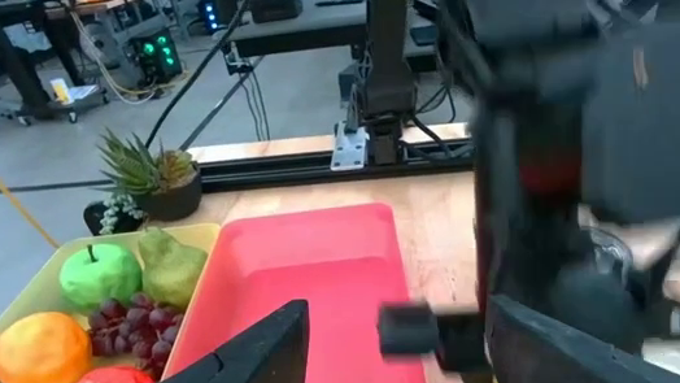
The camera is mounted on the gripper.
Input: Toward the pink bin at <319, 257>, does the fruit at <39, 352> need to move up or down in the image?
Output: up
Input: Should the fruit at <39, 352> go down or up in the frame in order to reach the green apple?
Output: up
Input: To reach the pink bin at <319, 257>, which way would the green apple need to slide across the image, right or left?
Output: right
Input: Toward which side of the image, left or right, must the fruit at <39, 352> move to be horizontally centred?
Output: right
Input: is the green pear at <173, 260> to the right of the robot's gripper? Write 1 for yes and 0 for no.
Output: 0
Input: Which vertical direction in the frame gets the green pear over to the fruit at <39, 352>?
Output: down
